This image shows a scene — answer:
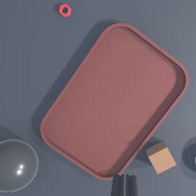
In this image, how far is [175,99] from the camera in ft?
1.041

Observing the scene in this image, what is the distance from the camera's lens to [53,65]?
33.5 centimetres

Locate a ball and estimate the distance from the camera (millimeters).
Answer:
(10, 165), 290 millimeters

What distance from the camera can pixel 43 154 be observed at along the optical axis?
351mm

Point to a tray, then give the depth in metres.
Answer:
(114,102), 0.331 metres

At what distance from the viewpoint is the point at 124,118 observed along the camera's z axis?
33.2 centimetres

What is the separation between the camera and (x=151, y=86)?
0.324 metres

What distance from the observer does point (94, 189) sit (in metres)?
0.352

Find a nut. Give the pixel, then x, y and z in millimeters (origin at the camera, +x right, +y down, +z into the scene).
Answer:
(63,7), at (-43, -115, 320)

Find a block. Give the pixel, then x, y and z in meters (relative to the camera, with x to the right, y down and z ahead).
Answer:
(160, 157), at (0.083, 0.079, 0.310)

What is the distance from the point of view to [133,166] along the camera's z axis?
0.343m

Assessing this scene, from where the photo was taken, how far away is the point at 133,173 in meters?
0.344
